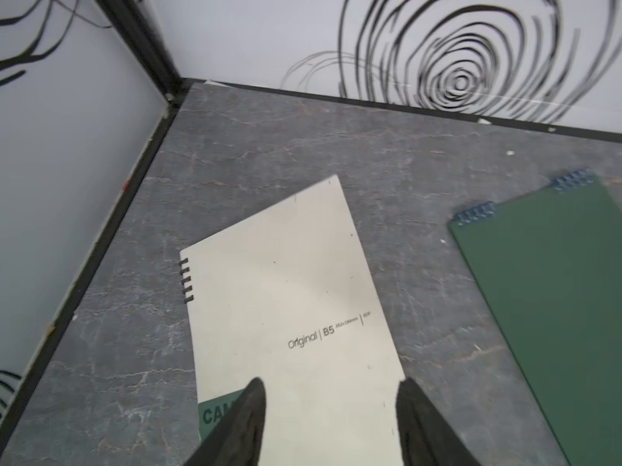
Q1. Check whether the dark green notebook located at (608, 333) lies right of the TCP. Answer in JSON.
A1. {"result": true}

Q2. Which way must you shift to be aligned with the cream notebook located at (287, 318): left or right? Answer in JSON.
A2. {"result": "left"}

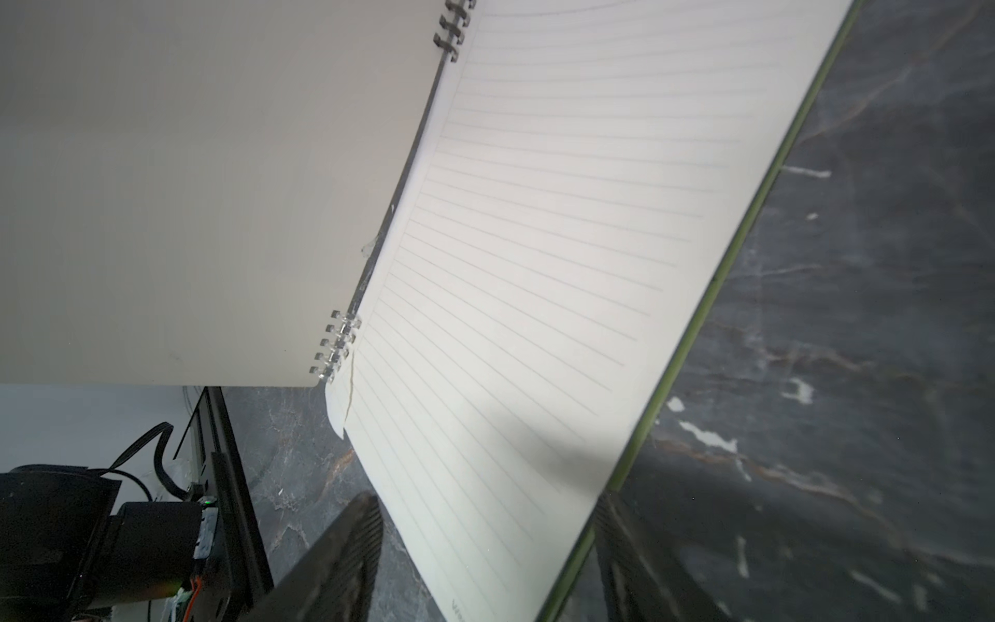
Q3. Check whether the cream top page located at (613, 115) lies right of the TCP. Answer in JSON.
A3. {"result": true}

